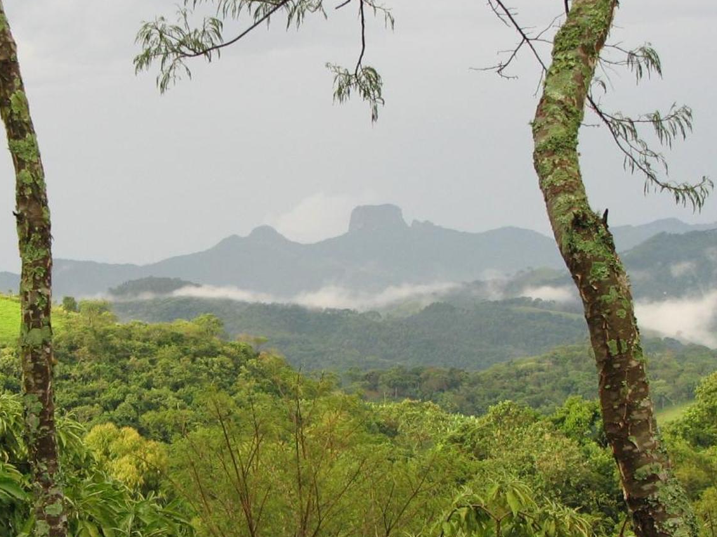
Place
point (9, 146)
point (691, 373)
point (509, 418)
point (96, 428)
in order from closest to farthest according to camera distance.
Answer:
1. point (9, 146)
2. point (96, 428)
3. point (509, 418)
4. point (691, 373)

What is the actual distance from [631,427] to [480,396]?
228 feet

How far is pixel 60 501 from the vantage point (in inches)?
99.1

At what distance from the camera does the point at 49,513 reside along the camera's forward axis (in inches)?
98.1

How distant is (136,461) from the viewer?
66.8 feet

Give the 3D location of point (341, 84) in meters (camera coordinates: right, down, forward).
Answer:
(-0.08, -0.77, 4.22)

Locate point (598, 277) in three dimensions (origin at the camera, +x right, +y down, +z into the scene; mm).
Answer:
(619, 26, 2655)

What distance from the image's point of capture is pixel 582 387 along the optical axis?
74.8m

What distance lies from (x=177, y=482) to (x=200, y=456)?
464mm

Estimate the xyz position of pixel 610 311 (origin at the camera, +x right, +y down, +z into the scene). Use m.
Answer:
(0.64, 0.11, 2.62)

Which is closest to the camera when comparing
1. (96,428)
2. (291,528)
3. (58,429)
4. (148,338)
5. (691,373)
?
(58,429)

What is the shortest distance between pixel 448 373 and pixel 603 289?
242 ft

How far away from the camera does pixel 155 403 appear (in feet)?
110

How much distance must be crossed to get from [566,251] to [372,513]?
6.74m

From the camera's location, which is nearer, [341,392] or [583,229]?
[583,229]

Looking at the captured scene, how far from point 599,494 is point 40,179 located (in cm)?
2115

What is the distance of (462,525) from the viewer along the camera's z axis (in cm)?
357

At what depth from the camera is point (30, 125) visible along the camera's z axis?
2.57m

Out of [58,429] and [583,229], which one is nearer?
[583,229]

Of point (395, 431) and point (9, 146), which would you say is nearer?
point (9, 146)

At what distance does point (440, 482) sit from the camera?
9.73 meters

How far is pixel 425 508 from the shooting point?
9.40 metres

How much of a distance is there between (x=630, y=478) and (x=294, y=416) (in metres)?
7.09
